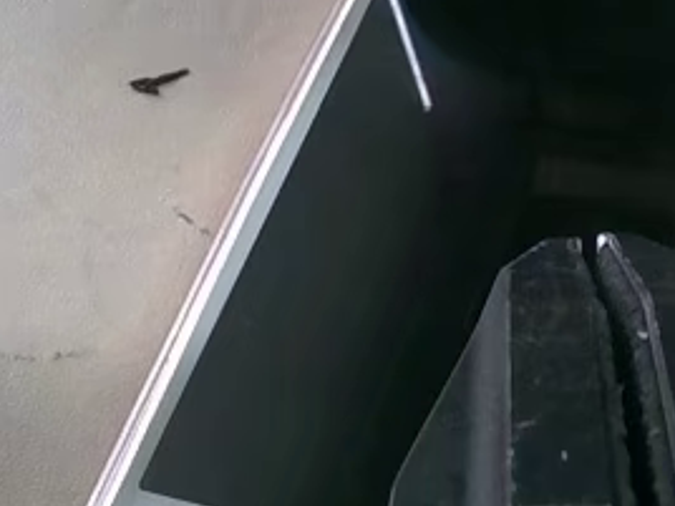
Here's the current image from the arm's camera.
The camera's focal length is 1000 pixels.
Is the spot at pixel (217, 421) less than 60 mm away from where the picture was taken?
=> no
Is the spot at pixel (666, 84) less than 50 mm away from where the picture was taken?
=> no
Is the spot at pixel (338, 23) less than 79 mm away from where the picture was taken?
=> no
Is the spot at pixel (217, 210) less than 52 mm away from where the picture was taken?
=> no
